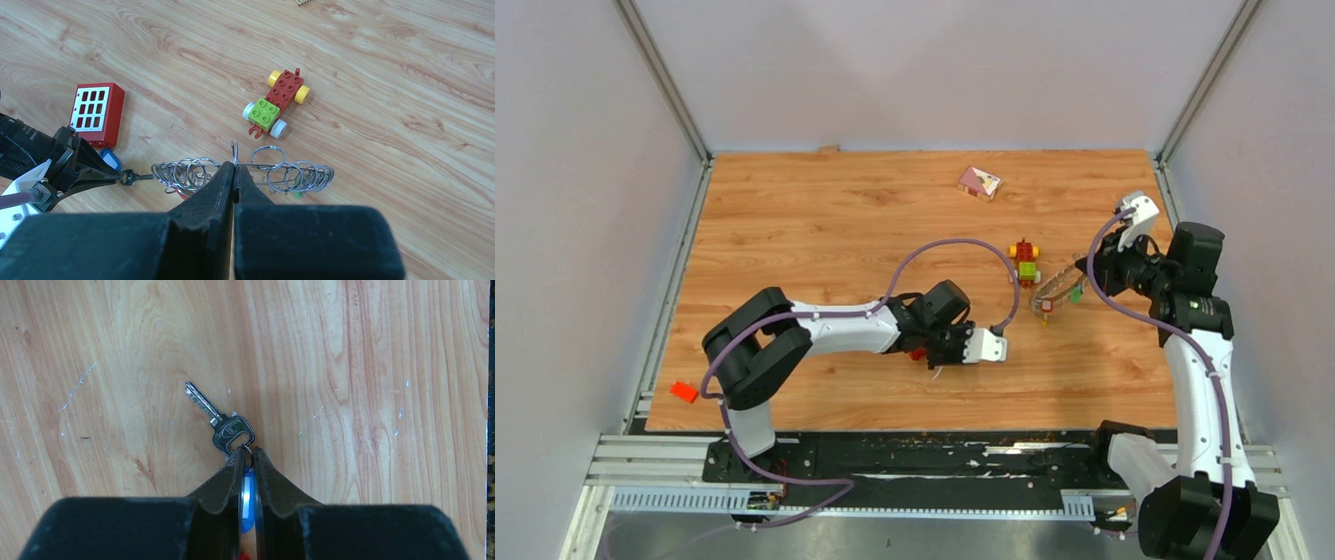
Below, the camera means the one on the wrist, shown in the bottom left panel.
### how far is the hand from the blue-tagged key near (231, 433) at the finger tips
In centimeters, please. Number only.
1.6

